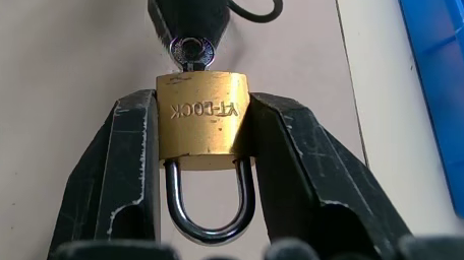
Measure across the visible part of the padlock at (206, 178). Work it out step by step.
Actual size ≈ 4.0 cm
Edges: (202, 71), (209, 244)
Apparent size = √((209 - 202)² + (244 - 71)²) = 173 px
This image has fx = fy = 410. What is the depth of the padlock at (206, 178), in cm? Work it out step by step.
Depth = focal length · actual size / apparent size = 410 · 4.0 / 173 = 9.5 cm
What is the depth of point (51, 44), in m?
0.210
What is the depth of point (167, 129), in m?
0.097
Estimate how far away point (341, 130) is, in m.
0.309
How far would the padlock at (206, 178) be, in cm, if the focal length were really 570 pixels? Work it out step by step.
Depth = focal length · actual size / apparent size = 570 · 4.0 / 173 = 13.2 cm
